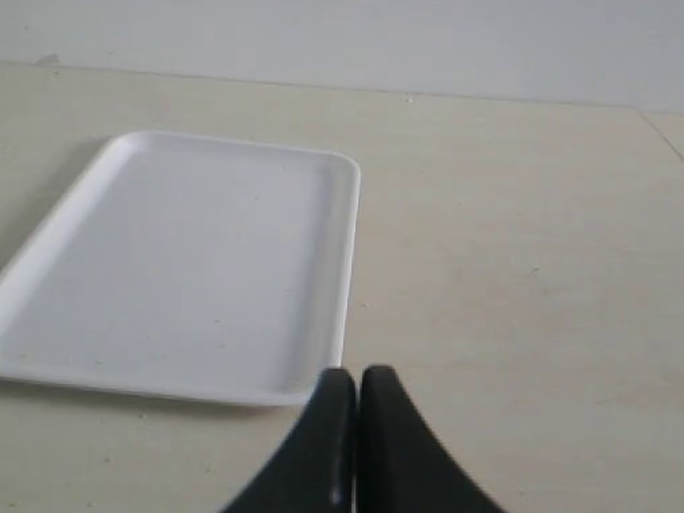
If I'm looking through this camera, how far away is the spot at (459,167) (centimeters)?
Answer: 55.9 cm, roughly.
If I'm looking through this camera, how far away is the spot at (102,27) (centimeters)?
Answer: 62.4 cm, roughly.
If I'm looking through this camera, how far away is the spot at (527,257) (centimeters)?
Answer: 46.4 cm, roughly.
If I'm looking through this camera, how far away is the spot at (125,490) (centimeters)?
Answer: 29.8 cm, roughly.
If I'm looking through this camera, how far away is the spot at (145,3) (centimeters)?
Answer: 61.1 cm, roughly.
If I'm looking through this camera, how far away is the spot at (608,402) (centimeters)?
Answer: 36.2 cm, roughly.
